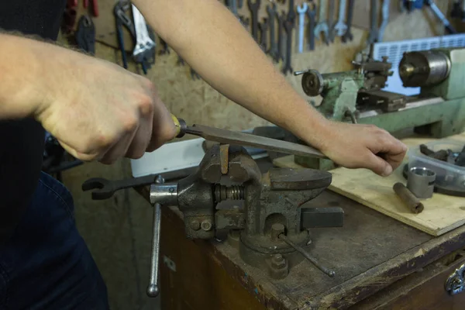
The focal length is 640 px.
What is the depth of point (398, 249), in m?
1.043
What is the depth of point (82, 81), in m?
0.795
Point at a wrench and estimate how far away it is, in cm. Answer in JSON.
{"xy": [114, 185], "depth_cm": 123.4}
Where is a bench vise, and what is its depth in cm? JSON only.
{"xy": [248, 209], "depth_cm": 100.3}
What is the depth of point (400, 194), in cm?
116.0
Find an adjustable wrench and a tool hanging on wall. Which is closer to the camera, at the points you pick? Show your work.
Adjustable wrench: pixel (142, 40), depth: about 151.0 cm
Tool hanging on wall: pixel (272, 32), depth: about 169.9 cm
Compare the depths: 151.0 < 169.9
Closer: adjustable wrench
